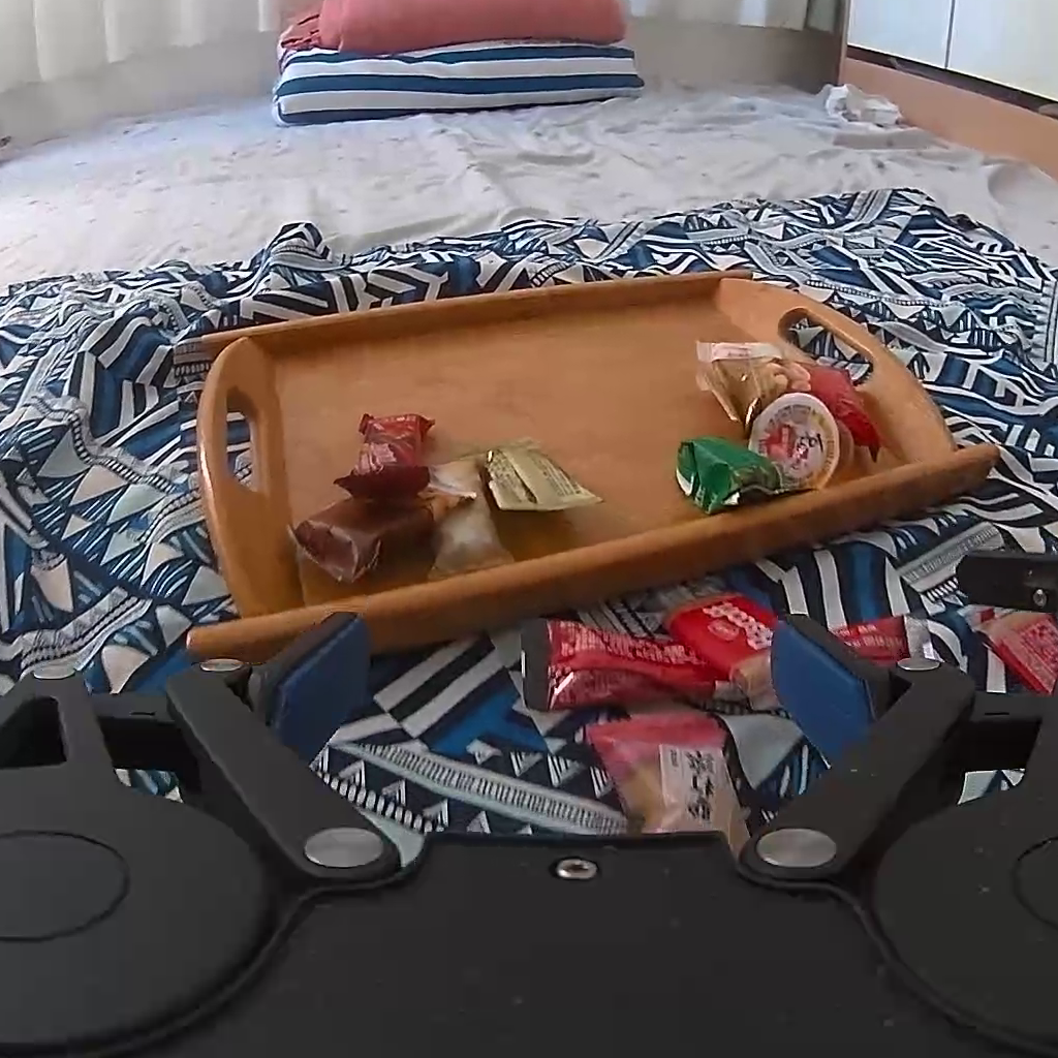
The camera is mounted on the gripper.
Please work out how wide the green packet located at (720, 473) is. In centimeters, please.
4cm

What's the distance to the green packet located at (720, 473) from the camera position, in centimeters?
32cm

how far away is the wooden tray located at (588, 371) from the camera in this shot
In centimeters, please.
44cm

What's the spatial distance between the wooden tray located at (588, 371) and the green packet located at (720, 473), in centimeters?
14cm

